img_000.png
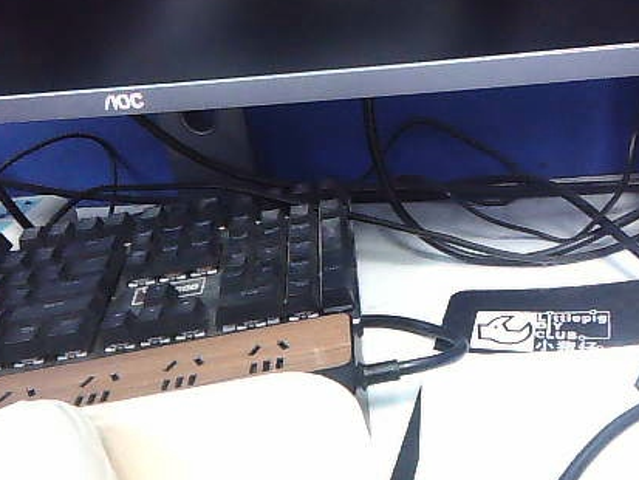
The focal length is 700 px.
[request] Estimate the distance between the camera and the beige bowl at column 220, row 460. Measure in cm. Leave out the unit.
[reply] 30.3
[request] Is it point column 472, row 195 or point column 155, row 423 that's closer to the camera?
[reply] point column 155, row 423
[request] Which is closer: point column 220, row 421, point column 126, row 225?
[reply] point column 220, row 421
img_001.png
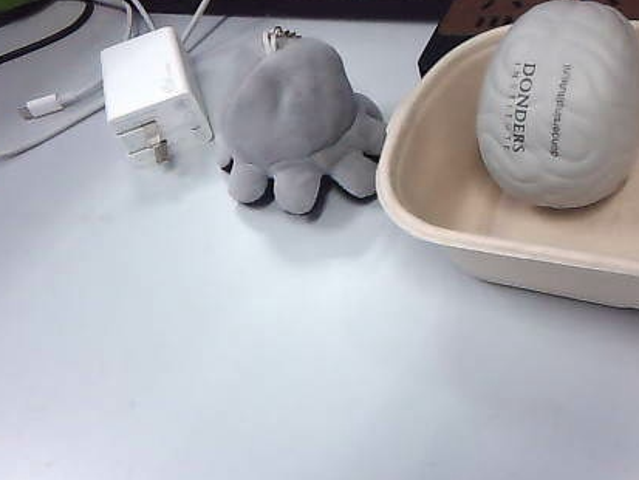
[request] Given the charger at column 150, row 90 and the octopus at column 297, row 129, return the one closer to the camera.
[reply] octopus
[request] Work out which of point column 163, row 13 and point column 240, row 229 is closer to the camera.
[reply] point column 240, row 229
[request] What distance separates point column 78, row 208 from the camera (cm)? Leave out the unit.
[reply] 35.7
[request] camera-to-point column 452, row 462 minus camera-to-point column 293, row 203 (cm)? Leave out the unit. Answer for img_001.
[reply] -7.8
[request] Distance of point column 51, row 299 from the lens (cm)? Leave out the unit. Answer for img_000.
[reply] 41.8
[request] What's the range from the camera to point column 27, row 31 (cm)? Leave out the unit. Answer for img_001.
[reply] 49.4
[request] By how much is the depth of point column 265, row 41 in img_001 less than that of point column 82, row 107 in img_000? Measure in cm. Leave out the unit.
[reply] 12.5
